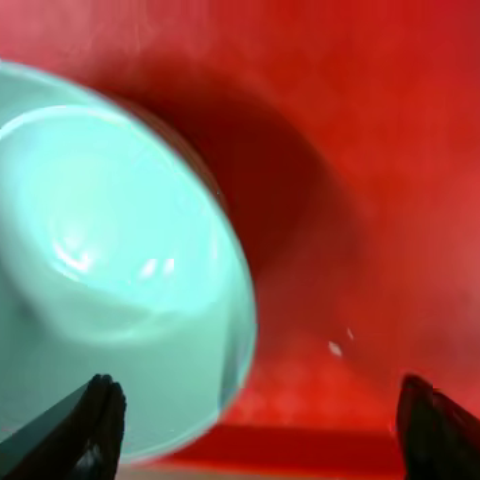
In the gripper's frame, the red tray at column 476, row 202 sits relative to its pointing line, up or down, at 0.02 meters up.
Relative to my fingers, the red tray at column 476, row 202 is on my right.
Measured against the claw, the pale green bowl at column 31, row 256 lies left.
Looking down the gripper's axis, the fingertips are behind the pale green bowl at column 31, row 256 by 0.07 meters.
